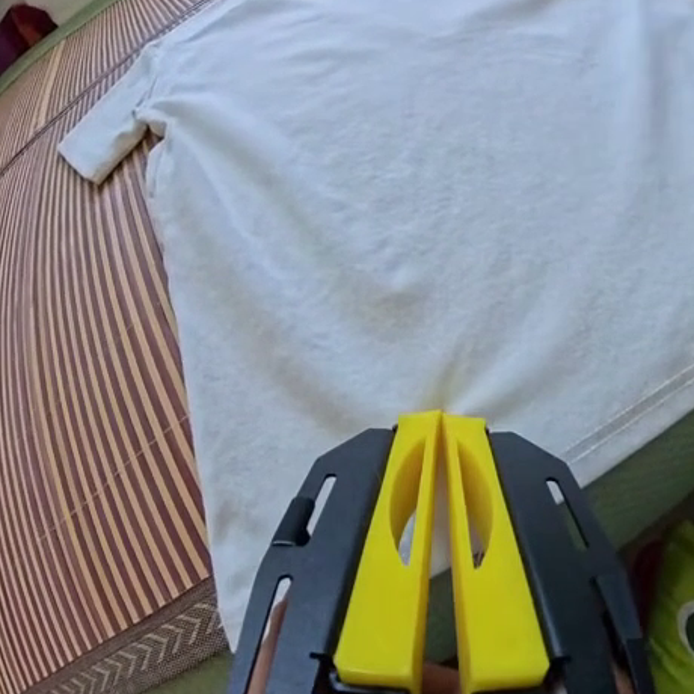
Prompt: Compute the depth of the spot at (356, 89) in camera coordinates.
Response: From where the picture was taken, the spot at (356, 89) is about 12.8 inches away.

Prompt: Compute the depth of the spot at (537, 249) in camera coordinates.
Response: From where the picture was taken, the spot at (537, 249) is about 9.1 inches away.

Prompt: Compute the depth of the spot at (352, 183) in camera coordinates.
Response: From where the picture was taken, the spot at (352, 183) is about 11.1 inches away.

Prompt: Compute the depth of the spot at (147, 376) in camera coordinates.
Response: From where the picture was taken, the spot at (147, 376) is about 11.0 inches away.

Prompt: Compute the depth of the spot at (211, 377) in camera coordinates.
Response: From where the picture was taken, the spot at (211, 377) is about 9.8 inches away.

Prompt: Compute the depth of the spot at (338, 341) in camera coordinates.
Response: From where the picture was taken, the spot at (338, 341) is about 9.4 inches away.

Prompt: Please tell me the depth of the spot at (519, 332) as seen from the camera.
Response: The picture puts the spot at (519, 332) at a depth of 8.5 inches.

